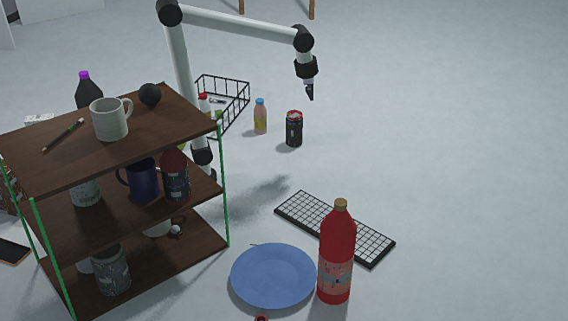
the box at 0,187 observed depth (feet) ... 5.2
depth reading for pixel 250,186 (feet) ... 5.8
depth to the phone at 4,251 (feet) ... 5.0
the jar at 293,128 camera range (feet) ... 6.2
